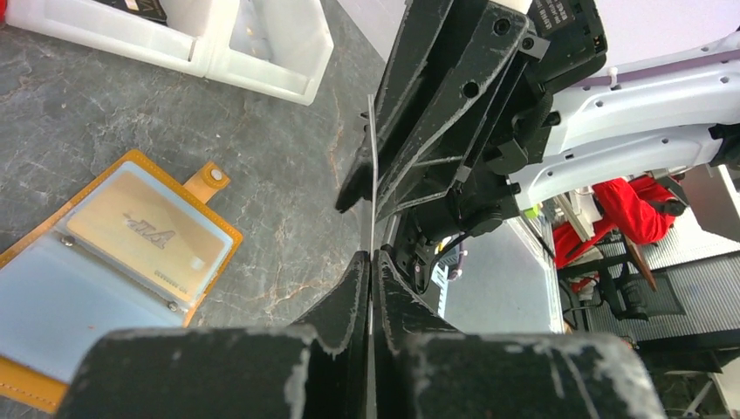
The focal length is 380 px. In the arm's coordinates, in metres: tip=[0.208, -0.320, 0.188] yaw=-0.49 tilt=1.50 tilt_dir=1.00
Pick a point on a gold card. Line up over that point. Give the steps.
Gold card: at (129, 220)
Spot straight below the gripper: (184, 341)
Gap right in the picture: about -0.060 m
Gap up in the picture: about 0.066 m
Picture right, in the arm's axes = (cos(yaw), sin(yaw)) = (cos(-0.49), sin(-0.49)) = (0.882, -0.471)
Picture up, in the arm's axes = (-sin(yaw), cos(yaw)) = (0.471, 0.882)
Move = gap right * picture right + gap up * picture up = -0.060 * (0.882, -0.471) + 0.066 * (0.471, 0.882) = (-0.022, 0.086) m
New position = tip + move = (0.208, -0.320) + (-0.022, 0.086) = (0.186, -0.234) m
Length of the move = sqrt((-0.022)^2 + 0.086^2) = 0.089 m
Already lined up (within 0.02 m)? 0.089 >= 0.02, so no
